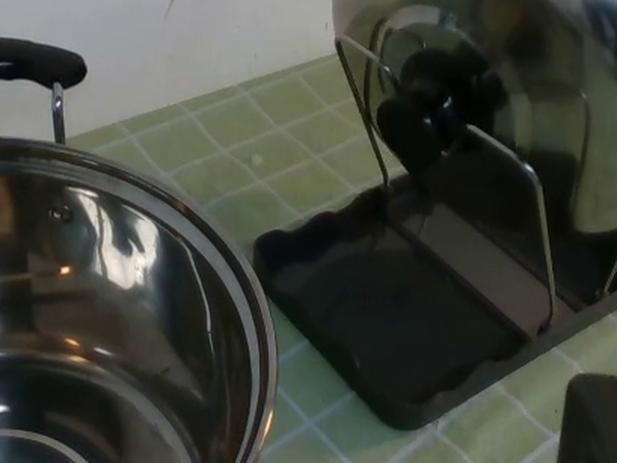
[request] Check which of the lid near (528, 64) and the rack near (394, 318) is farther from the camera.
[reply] the rack
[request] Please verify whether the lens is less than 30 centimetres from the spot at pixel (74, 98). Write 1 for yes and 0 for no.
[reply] 0
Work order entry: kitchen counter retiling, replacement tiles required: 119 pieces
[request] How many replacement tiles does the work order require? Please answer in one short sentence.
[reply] The work order requires 119 pieces.
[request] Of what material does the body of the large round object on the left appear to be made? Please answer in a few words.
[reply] Shiny, polished metal
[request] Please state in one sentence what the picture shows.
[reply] The picture shows a shiny cooking pot beside a black rack with wire dividers holding lid-like items upright on a green tiled surface.
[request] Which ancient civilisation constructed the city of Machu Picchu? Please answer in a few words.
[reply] The Inca civilisation
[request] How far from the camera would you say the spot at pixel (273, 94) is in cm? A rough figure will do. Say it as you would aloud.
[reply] seventy-one centimetres
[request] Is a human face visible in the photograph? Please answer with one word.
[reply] No
